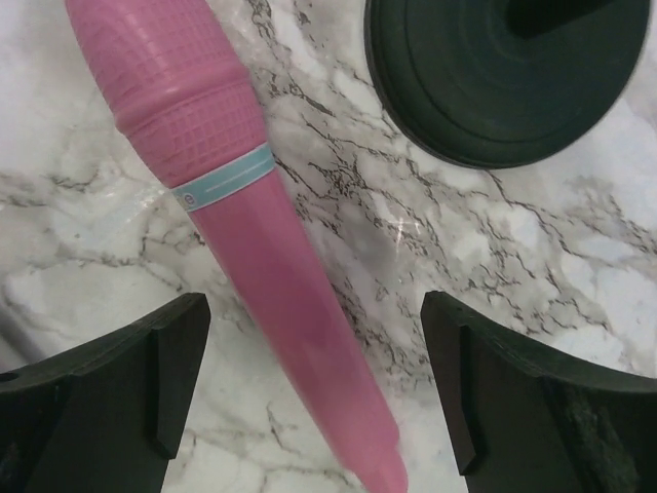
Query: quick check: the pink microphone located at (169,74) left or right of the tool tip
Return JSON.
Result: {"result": "left"}
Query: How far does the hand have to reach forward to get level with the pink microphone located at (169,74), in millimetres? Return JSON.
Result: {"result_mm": 28}
